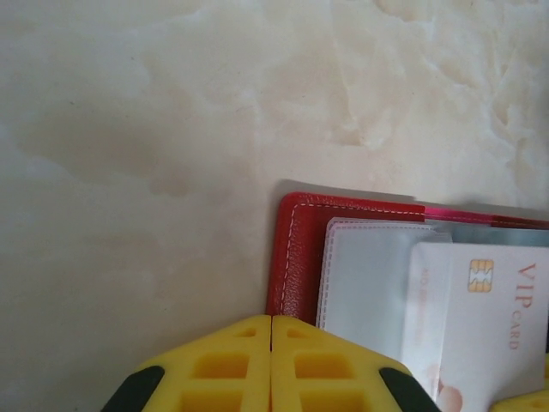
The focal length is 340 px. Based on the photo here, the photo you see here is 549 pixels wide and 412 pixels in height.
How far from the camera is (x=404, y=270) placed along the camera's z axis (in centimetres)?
10.6

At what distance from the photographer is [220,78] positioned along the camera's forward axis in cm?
8.3

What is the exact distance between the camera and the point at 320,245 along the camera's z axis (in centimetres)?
9.7

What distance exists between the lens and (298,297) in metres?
0.09

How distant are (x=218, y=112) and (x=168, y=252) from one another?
0.04 metres

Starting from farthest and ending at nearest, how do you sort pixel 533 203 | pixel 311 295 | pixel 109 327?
pixel 533 203
pixel 311 295
pixel 109 327

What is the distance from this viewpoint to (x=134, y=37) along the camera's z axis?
2.87 inches

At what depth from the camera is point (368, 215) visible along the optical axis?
0.11 metres

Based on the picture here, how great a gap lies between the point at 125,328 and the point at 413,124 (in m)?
0.11

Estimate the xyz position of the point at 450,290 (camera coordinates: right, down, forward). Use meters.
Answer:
(0.062, 0.028, 0.114)

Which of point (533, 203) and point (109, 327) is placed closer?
point (109, 327)

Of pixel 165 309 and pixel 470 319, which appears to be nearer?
pixel 165 309

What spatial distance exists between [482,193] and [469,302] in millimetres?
51

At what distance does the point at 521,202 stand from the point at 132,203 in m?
0.17

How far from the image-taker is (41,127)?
66 mm

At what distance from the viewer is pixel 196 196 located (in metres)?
0.08

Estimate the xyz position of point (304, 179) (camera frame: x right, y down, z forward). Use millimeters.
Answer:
(10, -8, 97)

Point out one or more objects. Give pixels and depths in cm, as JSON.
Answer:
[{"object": "red leather-like folding card holder", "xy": [296, 249], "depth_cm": 9.4}, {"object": "vip card", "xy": [480, 318], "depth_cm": 11.8}]
